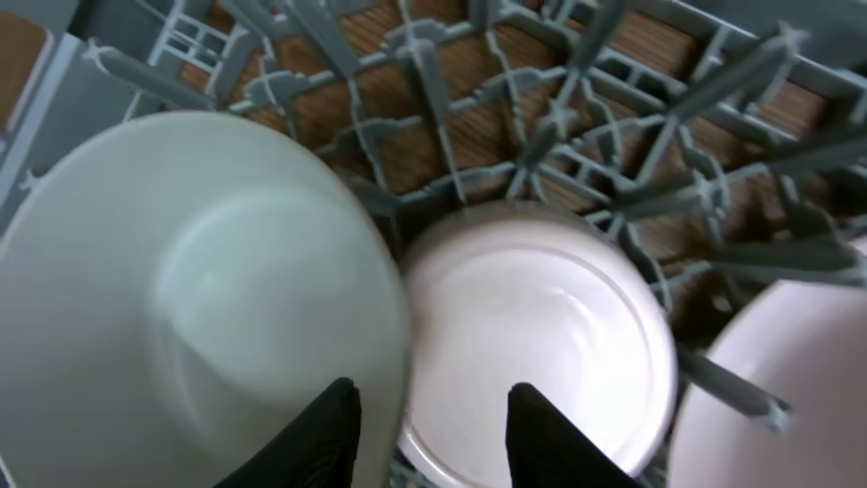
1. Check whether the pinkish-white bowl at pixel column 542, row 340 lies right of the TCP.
yes
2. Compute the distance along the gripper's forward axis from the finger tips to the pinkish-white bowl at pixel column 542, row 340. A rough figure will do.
About 0.04 meters, forward only.
